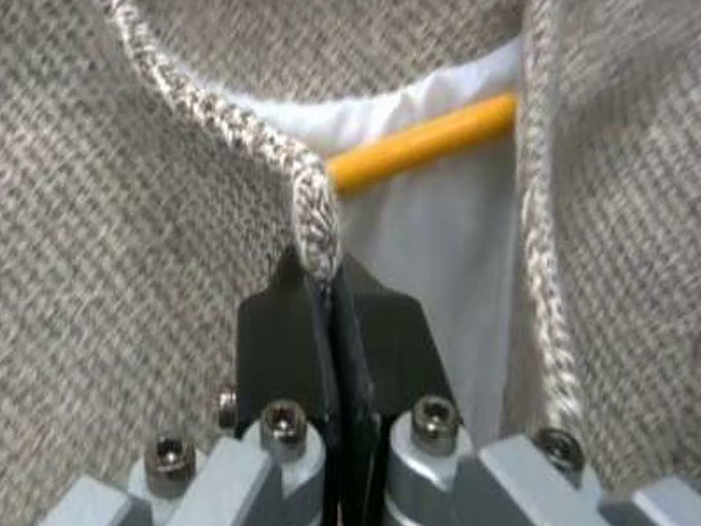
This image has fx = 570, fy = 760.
### Which one's nearer, pixel x=626, y=376 or pixel x=77, y=70?
Pixel x=77, y=70.

### Please tell me the depth of pixel x=572, y=84 as seen from the camera. Use centimeters.
17.5 centimeters.

### how far apart pixel x=350, y=23 and pixel x=572, y=84
Use centimeters.
6.5 centimeters.

### Does pixel x=7, y=366 or pixel x=478, y=69 sit farther from the camera?
Pixel x=478, y=69.

